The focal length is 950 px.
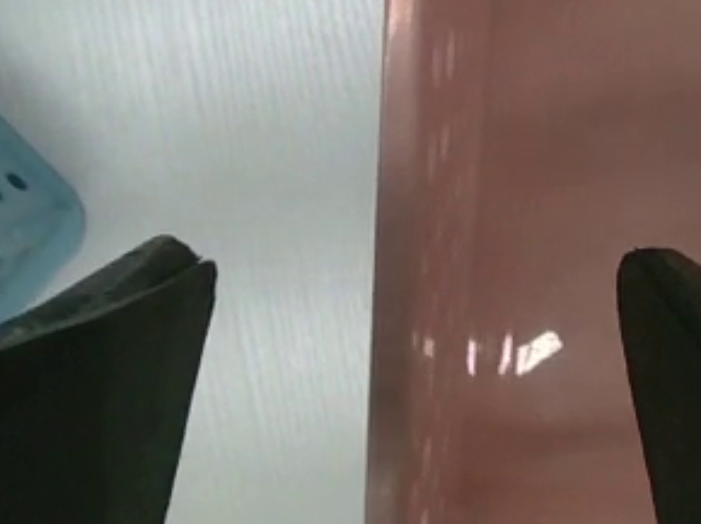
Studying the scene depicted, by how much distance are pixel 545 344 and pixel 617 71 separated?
8.8 cm

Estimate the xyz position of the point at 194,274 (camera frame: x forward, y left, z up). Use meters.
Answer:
(0.141, 0.022, -0.002)

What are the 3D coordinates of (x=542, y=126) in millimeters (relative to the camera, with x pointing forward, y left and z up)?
(288, -60, 41)

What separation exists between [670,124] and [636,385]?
176mm

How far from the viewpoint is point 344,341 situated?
354 mm

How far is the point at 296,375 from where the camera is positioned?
0.361 m

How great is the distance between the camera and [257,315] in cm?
35.5

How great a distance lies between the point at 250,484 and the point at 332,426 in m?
0.040

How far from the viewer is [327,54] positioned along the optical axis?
32.4 cm

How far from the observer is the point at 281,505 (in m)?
0.378

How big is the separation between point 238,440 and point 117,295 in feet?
0.870

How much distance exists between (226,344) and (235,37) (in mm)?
113

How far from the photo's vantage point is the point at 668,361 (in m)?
0.117

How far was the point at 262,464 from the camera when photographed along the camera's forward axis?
37.4 cm

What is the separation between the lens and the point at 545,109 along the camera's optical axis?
28.7 centimetres

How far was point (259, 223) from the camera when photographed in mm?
345

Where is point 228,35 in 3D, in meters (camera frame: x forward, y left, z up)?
(0.326, 0.042, 0.078)

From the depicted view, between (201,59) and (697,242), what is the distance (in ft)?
0.583
